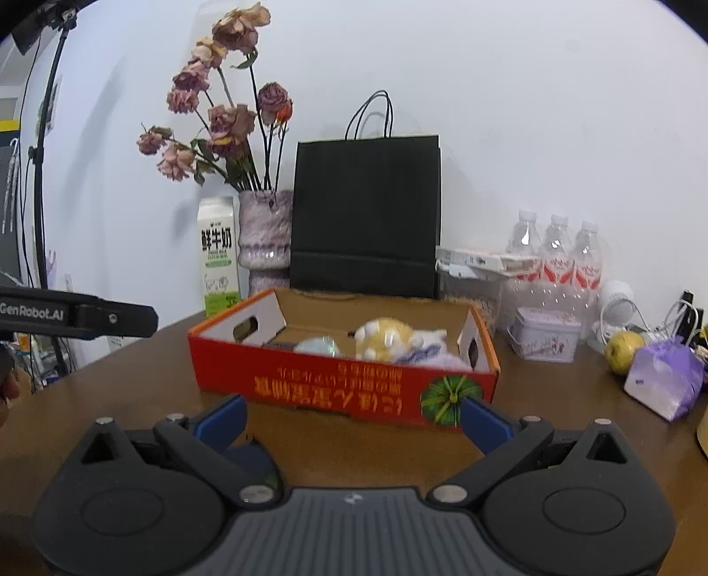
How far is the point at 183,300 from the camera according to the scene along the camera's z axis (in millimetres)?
865

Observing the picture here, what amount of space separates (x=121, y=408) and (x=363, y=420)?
0.934 ft

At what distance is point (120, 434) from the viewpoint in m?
0.067

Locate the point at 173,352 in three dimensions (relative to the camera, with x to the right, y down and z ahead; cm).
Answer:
(-28.5, 5.1, 45.9)

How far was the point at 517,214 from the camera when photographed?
0.533 metres

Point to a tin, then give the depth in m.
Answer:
(544,339), 0.445 m

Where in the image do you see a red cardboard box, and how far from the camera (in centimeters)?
(336, 386), 31.3 centimeters

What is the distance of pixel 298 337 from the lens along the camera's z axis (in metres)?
0.524

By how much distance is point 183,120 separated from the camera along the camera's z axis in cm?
69.6

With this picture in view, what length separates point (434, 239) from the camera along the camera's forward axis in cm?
48.2

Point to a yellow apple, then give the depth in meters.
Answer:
[624,348], 0.367 meters

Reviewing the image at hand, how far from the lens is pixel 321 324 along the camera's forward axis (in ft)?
1.803

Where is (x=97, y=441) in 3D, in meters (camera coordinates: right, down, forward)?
(-0.069, 0.033, 0.063)

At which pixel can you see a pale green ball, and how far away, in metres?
(317, 346), 0.335 metres

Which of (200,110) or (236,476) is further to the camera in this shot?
(200,110)

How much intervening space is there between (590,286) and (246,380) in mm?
561

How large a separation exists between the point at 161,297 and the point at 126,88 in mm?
794

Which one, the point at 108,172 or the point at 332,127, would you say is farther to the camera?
the point at 108,172

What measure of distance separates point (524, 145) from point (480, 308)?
0.322 m

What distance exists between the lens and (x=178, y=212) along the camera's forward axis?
78.5 centimetres

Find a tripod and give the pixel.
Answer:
(40, 145)

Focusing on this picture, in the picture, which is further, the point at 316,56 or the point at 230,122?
the point at 316,56
